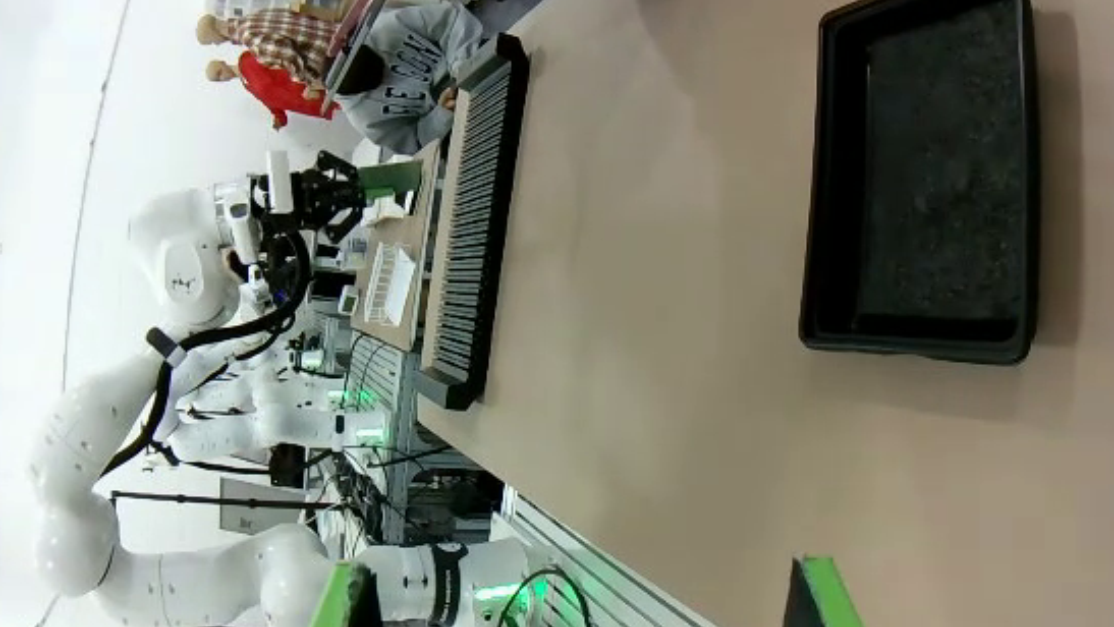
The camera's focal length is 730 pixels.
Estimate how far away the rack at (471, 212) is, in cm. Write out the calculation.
Real size ~ 47.9 cm
Edges: (444, 408), (495, 37)
Apparent size = sqrt((495 - 444)**2 + (408 - 37)**2) = 374 px
Distance from the camera = focal length * real size / apparent size = 730 * 47.9 / 374 = 93.5 cm
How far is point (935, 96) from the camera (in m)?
0.315
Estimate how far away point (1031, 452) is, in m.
0.270
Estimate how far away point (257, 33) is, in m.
3.342
